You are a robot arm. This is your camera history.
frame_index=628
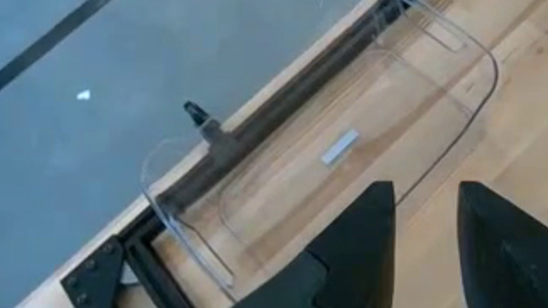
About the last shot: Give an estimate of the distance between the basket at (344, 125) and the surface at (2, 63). 178.6 cm
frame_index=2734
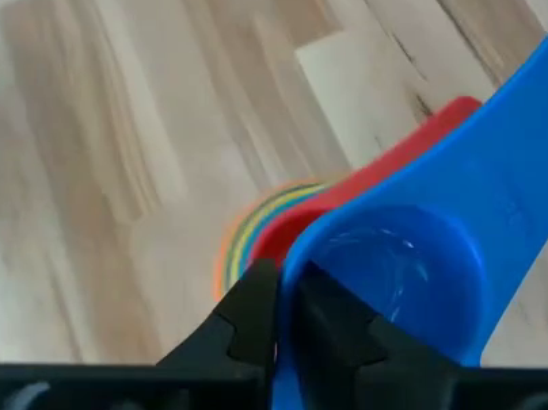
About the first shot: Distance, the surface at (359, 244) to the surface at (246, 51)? 164.3 cm
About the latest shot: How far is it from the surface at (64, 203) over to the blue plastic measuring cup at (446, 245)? 21.5 cm
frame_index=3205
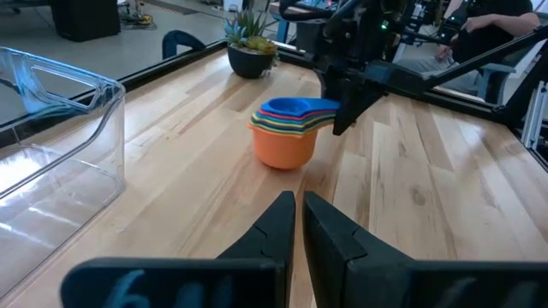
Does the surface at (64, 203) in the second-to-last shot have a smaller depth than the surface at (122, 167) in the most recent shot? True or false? True
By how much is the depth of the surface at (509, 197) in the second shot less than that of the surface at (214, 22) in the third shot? 411.4 cm
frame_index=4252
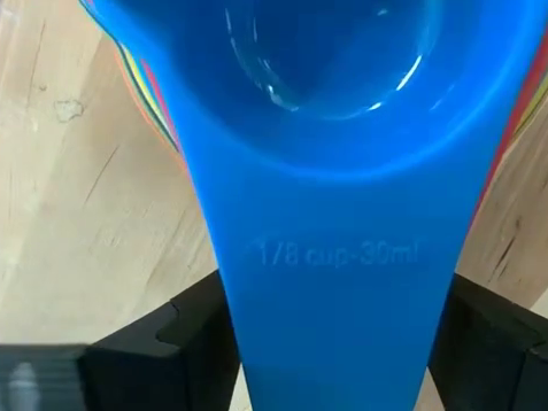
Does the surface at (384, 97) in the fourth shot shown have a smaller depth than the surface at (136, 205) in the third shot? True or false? True
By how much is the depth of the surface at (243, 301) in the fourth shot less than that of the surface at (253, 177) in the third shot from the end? 18.0 cm
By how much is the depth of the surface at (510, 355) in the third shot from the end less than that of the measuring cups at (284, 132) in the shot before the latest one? 9.4 cm
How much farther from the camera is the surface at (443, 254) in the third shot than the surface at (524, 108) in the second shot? 18.0 cm
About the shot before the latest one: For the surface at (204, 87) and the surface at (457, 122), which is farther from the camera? The surface at (457, 122)
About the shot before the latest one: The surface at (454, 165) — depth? 45.7 cm
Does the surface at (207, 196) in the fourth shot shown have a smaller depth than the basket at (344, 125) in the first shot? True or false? True
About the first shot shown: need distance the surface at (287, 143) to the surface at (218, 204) 8.4 cm
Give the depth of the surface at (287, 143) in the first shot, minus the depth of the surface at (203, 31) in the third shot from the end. 26.3 cm
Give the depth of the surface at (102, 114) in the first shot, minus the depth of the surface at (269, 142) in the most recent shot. 172.3 cm
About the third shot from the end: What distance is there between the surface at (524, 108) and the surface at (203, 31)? 20.2 cm
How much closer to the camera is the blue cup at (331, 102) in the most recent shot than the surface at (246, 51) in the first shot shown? 162.2 cm
